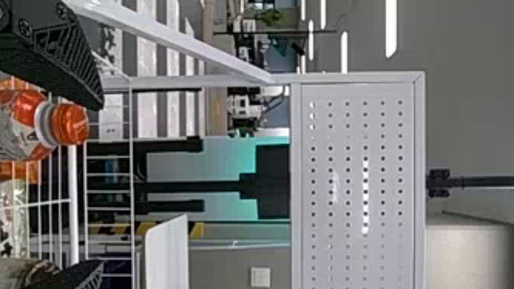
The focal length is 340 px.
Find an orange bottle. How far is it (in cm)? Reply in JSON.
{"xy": [11, 127], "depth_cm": 28.1}
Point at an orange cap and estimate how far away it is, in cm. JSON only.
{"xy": [68, 115], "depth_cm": 29.4}
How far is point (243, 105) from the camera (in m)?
7.91
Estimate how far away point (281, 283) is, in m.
2.12
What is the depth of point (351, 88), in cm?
48.2
